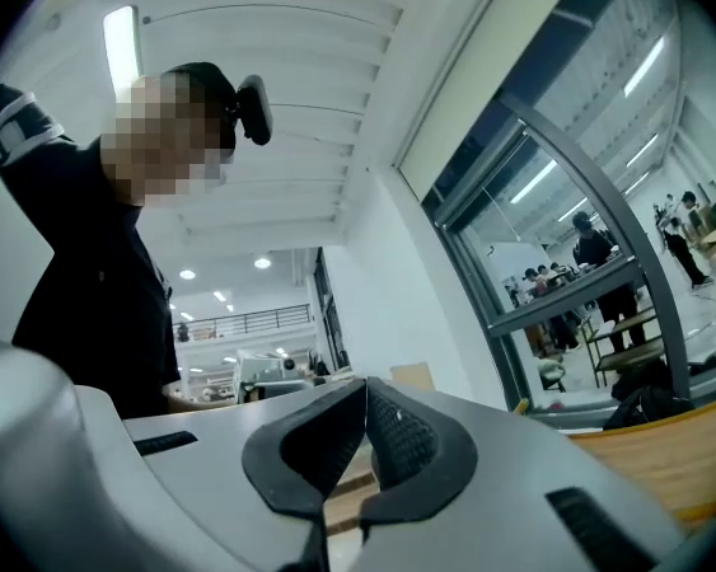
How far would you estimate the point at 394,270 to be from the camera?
1.458 metres

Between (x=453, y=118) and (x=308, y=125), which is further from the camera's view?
(x=308, y=125)

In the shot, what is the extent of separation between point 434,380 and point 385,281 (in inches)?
33.67

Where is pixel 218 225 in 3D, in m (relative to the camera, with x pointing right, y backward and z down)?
(-1.707, -2.002, -0.735)

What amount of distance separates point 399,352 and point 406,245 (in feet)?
2.854

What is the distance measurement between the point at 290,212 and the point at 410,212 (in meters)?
1.532

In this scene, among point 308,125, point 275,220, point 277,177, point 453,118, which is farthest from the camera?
point 275,220

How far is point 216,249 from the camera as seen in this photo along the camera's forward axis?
79.22 inches

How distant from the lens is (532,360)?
1.023 metres

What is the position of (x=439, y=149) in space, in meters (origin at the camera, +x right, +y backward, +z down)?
(0.548, -1.084, -0.931)

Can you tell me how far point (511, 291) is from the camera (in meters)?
1.030

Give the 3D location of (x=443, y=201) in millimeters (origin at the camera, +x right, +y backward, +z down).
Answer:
(594, -1216, -594)

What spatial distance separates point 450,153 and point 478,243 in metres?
0.643

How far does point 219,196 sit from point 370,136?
5.316 ft

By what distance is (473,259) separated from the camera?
1187 mm

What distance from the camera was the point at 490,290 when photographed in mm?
1103

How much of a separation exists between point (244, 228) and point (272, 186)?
72.7 centimetres

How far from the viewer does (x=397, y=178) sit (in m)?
1.490

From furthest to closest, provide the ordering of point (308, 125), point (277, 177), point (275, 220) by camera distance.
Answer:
point (275, 220) > point (277, 177) > point (308, 125)

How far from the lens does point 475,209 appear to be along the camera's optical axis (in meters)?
1.095

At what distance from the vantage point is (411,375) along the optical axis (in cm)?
139.2

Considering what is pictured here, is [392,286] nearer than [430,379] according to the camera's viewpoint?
No

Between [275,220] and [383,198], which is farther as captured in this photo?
[275,220]
